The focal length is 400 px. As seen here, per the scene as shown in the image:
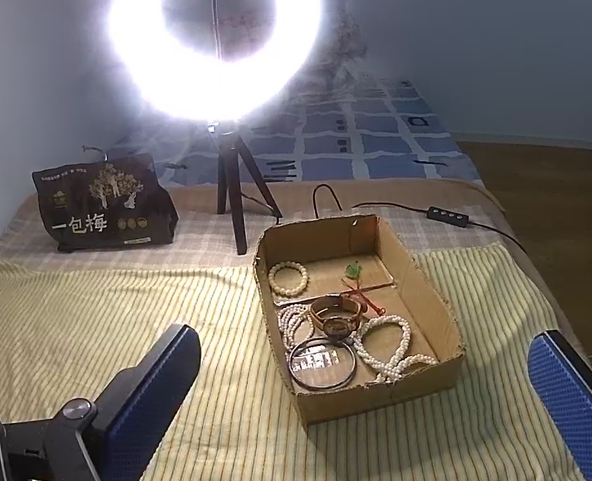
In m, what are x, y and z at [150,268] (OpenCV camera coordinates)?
(-0.222, 0.044, 0.572)

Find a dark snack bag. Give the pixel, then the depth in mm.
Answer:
(104, 209), 589 mm

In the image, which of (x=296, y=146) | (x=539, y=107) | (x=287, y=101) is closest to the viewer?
(x=296, y=146)

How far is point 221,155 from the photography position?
1.979ft

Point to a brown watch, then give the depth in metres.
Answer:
[337,316], 0.423 metres

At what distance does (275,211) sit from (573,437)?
0.62 m

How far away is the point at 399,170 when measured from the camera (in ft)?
2.70

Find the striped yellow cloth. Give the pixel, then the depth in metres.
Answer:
(101,325), 0.475 metres

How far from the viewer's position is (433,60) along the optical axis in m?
1.59

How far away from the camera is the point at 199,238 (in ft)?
2.06

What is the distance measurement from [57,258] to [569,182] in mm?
1809

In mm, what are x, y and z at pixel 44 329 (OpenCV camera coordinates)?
(-355, 128, 464)

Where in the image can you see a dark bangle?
(323,364)

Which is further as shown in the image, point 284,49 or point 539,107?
point 539,107

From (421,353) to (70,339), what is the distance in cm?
43.6

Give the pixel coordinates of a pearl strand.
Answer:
[390,347]

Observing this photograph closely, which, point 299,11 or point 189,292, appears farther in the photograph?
point 189,292

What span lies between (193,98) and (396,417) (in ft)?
1.52

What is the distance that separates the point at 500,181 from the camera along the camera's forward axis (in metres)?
1.44

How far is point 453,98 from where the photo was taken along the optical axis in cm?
168.6

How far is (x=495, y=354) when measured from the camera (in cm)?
38.4

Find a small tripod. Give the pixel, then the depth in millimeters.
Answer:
(236,190), 585 millimeters

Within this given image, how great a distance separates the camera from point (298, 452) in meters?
0.33
